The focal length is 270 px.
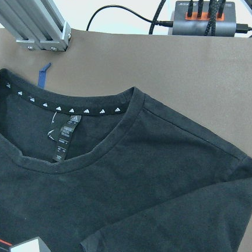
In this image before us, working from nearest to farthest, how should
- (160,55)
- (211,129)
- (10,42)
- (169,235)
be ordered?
(169,235)
(211,129)
(160,55)
(10,42)

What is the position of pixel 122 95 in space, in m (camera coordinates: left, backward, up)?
(0.005, -0.330, 0.038)

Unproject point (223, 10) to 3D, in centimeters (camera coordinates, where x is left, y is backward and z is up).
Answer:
(-15.1, -42.4, 18.0)

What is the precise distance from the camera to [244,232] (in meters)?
0.288

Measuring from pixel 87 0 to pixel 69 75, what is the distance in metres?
0.198

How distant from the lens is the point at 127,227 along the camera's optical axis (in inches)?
11.79

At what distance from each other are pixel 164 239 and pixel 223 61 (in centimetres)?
21.6

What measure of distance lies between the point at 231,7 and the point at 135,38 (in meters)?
0.187

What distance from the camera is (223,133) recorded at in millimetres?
314

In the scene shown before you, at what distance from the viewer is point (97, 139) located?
1.069ft

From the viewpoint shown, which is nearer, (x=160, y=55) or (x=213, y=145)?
(x=213, y=145)

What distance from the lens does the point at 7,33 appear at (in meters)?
0.370

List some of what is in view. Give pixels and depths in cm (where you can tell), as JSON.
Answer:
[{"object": "cable hub", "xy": [206, 18]}, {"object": "aluminium frame post", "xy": [32, 16], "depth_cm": 28.7}]

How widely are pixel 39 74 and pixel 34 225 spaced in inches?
7.51

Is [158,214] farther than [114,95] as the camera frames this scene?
No

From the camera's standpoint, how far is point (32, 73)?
356 millimetres

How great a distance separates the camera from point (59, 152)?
32.1 cm

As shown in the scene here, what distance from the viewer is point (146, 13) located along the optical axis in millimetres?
442
